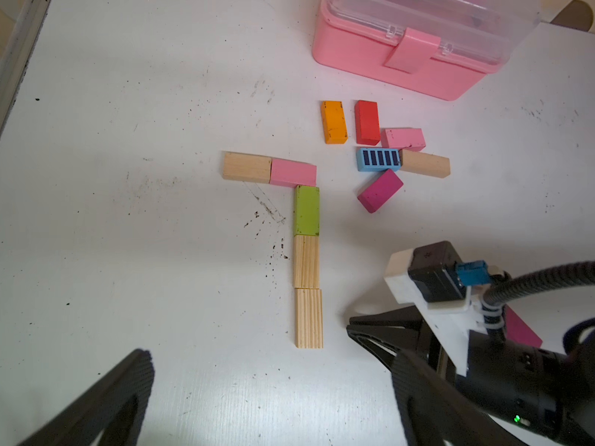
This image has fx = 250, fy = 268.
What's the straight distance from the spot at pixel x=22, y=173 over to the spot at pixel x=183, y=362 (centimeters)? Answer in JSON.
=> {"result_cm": 27.3}
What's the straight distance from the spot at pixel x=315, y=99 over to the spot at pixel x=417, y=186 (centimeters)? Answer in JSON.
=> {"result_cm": 18.9}
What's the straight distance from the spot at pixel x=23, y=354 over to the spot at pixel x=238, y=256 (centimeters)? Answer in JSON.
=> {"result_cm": 22.7}
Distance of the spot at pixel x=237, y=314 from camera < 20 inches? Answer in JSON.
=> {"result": true}
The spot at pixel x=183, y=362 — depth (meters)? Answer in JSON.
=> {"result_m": 0.252}
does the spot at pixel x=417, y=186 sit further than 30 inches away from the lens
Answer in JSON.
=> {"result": false}
